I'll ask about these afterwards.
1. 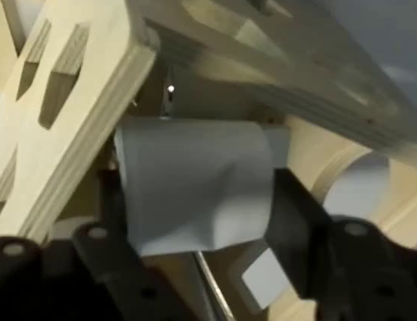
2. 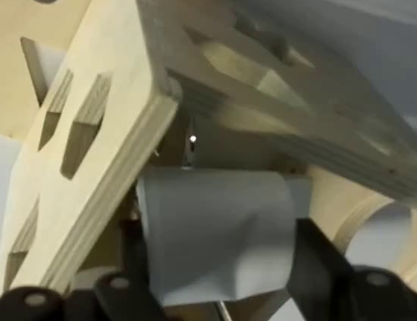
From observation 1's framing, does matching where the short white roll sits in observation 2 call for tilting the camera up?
yes

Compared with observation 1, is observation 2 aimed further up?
yes

